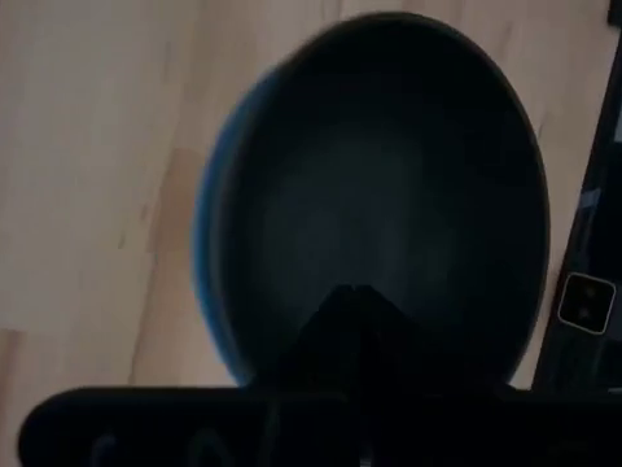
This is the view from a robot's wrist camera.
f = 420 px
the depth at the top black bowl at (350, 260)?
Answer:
175 millimeters
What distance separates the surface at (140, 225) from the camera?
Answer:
283 millimeters
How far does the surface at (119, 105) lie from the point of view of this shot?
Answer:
273 millimeters
